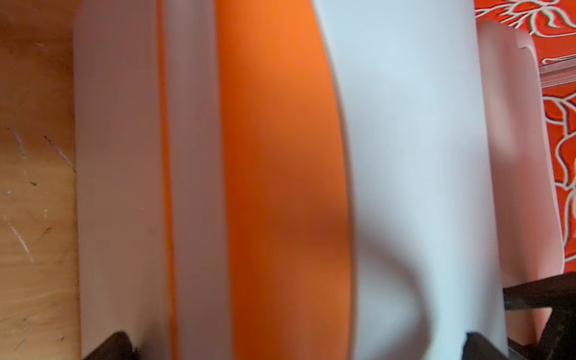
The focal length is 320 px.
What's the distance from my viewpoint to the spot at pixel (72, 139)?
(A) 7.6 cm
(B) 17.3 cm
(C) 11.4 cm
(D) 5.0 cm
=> B
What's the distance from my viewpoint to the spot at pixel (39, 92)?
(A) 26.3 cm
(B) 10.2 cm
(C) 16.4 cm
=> C
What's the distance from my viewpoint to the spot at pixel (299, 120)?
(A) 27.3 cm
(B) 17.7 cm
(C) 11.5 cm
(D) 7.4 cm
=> D
